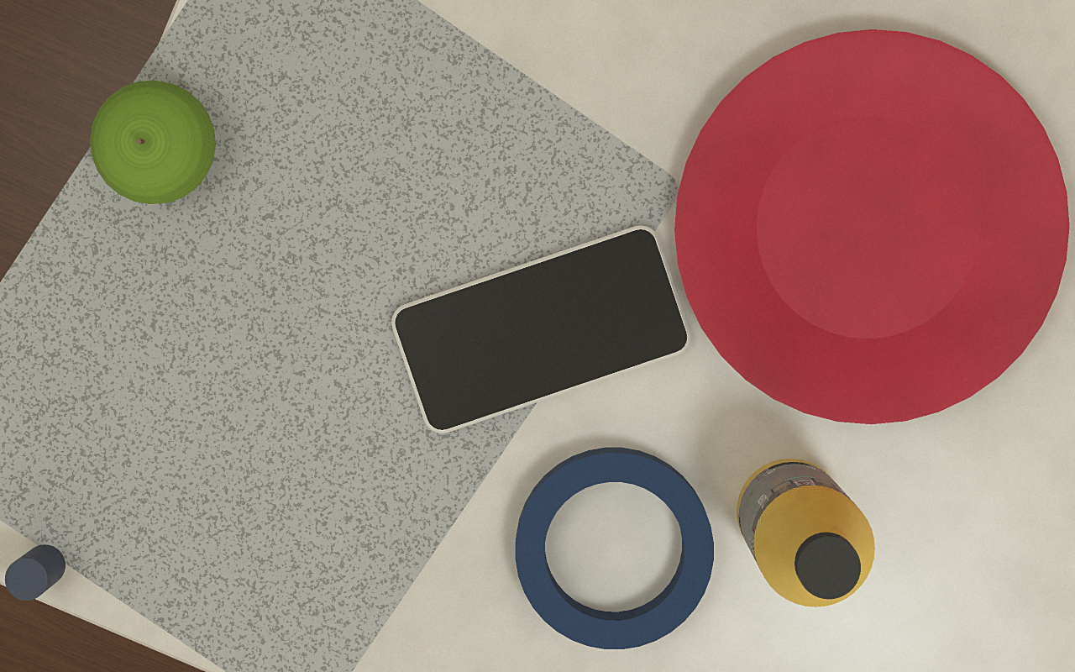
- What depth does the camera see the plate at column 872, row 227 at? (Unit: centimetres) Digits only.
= 119.3
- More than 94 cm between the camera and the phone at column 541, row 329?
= yes
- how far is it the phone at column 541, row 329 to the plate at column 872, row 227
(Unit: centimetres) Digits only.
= 18.9
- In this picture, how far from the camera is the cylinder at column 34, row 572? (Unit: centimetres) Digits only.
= 117.2
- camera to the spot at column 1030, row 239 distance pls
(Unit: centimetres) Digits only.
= 118.4
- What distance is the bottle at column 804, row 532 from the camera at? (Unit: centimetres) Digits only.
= 105.8
